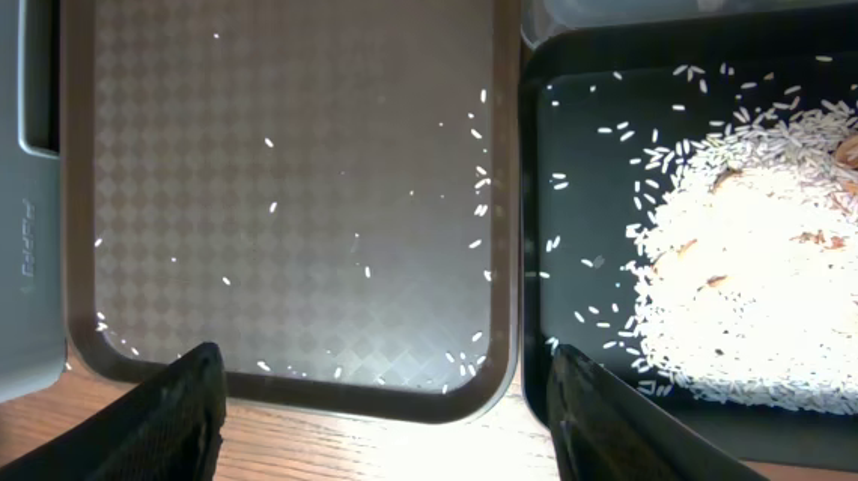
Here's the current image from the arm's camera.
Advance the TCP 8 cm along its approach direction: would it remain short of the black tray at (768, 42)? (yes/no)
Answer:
yes
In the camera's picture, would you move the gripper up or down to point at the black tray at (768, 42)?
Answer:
up
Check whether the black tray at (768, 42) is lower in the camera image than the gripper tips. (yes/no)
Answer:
no
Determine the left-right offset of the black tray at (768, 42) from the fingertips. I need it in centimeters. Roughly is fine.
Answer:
18 cm to the right
